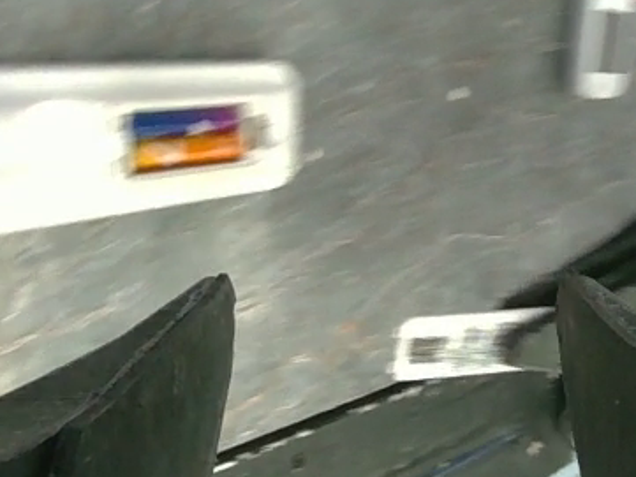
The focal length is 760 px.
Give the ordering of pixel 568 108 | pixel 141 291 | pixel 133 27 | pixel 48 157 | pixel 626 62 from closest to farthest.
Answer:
pixel 48 157
pixel 133 27
pixel 141 291
pixel 568 108
pixel 626 62

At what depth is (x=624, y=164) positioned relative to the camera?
0.52 m

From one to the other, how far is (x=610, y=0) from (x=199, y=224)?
0.917 ft

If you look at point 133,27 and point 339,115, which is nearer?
point 133,27

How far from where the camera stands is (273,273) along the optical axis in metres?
0.33

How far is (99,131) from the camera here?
24.4cm

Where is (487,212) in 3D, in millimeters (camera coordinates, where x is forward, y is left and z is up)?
(420, -96, 15)

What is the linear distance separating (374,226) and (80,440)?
11.38 inches

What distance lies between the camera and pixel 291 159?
32.3cm

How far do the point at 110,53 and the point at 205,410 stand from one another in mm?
170

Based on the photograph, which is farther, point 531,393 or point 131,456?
point 531,393

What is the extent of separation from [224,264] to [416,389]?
151mm

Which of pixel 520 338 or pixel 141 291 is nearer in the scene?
pixel 520 338

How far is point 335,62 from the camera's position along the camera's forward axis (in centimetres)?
32.6

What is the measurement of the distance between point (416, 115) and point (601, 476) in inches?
10.67

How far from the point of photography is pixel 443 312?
16.29 inches

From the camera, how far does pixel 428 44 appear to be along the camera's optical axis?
361mm

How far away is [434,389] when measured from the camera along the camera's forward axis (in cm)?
42.1

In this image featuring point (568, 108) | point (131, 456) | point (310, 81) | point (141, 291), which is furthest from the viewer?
point (568, 108)

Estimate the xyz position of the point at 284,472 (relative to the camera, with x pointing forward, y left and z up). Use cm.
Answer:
(36.0, 1.4, -10.8)

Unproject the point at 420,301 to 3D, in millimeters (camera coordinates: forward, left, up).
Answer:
(399, -55, -33)

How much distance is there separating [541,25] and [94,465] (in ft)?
1.29

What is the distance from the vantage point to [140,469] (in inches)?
3.86
